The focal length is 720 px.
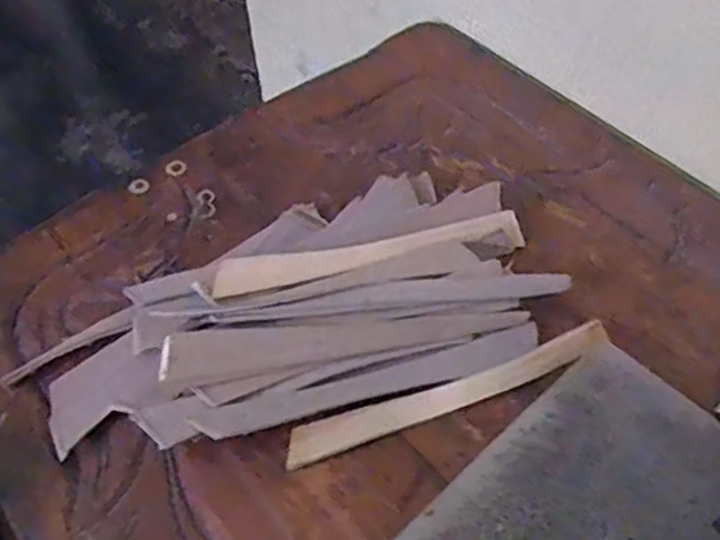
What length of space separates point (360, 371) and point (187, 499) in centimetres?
10.7

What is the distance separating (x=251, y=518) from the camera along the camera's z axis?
35.2 centimetres

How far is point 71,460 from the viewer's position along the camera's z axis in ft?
1.204

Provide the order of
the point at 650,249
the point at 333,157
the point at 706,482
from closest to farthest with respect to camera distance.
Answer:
the point at 706,482, the point at 650,249, the point at 333,157

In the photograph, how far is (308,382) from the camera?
14.84 inches

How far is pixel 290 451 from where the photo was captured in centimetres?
36.6

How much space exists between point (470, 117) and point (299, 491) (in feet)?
0.985

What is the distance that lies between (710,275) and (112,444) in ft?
1.177

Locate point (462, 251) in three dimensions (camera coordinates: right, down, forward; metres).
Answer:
(0.060, -0.011, 0.420)

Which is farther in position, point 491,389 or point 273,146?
point 273,146

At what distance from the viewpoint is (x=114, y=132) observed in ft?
3.674

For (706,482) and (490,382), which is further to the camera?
(490,382)

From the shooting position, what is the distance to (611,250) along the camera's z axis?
44.9 centimetres

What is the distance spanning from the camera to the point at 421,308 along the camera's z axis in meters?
0.400

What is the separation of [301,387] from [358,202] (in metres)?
0.133

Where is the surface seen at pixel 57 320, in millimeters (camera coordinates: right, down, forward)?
(-173, 29, 418)

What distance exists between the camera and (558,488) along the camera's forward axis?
34.4 centimetres

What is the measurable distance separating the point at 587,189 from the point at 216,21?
0.972 meters

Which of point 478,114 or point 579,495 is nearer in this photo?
point 579,495

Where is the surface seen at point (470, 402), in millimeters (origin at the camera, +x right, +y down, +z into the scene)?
(59, 70, 385)

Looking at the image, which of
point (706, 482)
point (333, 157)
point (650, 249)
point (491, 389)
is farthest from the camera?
point (333, 157)

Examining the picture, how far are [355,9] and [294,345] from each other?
1.531 feet

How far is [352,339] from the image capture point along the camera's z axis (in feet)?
1.278
